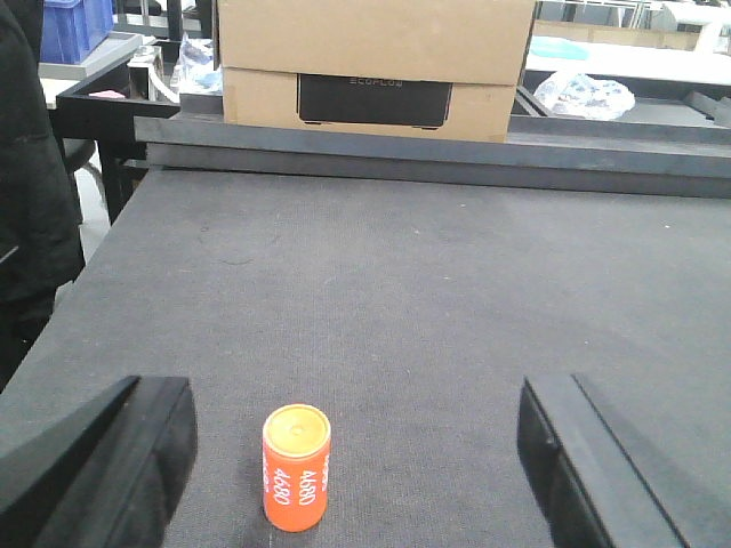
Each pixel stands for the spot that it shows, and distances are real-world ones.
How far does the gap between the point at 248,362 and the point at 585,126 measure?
2.929ft

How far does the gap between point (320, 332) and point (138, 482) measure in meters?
0.498

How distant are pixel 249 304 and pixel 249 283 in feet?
0.125

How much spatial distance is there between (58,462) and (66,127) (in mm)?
1300

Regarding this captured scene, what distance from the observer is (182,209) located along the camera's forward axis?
0.781 m

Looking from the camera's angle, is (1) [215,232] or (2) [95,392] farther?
(1) [215,232]

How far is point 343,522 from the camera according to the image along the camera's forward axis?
0.403m

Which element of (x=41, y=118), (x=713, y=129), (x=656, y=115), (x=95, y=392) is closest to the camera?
(x=95, y=392)

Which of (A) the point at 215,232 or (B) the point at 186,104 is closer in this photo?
(A) the point at 215,232

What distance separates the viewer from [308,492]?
375 mm

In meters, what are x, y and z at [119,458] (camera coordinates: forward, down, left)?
(0.086, 0.032, 0.035)

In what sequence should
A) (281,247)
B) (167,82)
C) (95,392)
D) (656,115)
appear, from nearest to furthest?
1. (95,392)
2. (281,247)
3. (167,82)
4. (656,115)

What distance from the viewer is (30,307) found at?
0.998 m

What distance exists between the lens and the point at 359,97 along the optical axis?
0.861 metres

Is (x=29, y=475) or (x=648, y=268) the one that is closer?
(x=29, y=475)

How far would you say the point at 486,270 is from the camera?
0.706m

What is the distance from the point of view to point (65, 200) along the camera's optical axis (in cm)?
100.0

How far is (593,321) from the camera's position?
634 mm

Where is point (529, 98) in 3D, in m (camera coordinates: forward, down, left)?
(1.486, -0.396, -0.467)

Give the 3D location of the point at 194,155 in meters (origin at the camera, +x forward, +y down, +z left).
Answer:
(0.869, -0.144, 0.244)

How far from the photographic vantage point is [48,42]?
129.9 cm

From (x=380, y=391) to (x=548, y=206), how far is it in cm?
50.1

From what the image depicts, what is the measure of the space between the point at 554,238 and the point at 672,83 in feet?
4.553
